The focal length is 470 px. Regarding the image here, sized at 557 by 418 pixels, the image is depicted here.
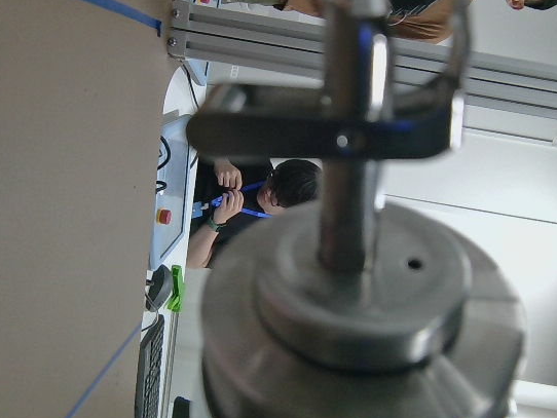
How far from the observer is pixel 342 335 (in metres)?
0.12

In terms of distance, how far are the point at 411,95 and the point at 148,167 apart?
1.693 feet

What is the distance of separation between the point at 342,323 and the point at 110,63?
397 millimetres

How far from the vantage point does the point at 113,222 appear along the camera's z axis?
20.40 inches

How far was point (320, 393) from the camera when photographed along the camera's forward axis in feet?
0.39

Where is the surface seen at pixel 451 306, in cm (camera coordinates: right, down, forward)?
(4.6, 2.6, 12.5)

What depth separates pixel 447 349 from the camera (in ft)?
0.42

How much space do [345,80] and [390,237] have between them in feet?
0.18

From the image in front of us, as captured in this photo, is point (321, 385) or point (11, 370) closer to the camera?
point (321, 385)

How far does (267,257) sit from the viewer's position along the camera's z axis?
149 mm

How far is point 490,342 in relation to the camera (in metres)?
0.13

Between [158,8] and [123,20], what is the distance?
92 millimetres

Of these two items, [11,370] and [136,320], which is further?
[136,320]

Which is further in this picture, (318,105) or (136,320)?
(136,320)

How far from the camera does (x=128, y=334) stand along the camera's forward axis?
2.118 feet

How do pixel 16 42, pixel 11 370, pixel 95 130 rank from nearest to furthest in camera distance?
pixel 16 42, pixel 11 370, pixel 95 130

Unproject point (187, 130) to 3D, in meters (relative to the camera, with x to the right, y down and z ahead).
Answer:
(-0.024, -0.021, 0.128)

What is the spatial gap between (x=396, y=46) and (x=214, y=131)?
0.49 metres

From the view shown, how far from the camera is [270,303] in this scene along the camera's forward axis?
0.13 m

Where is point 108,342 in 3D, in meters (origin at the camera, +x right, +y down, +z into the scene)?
(-0.201, 0.158, 0.573)

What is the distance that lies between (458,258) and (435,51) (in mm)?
486

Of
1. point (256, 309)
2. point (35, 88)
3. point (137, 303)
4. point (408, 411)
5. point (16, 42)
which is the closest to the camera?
point (408, 411)

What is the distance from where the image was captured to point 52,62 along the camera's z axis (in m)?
0.34
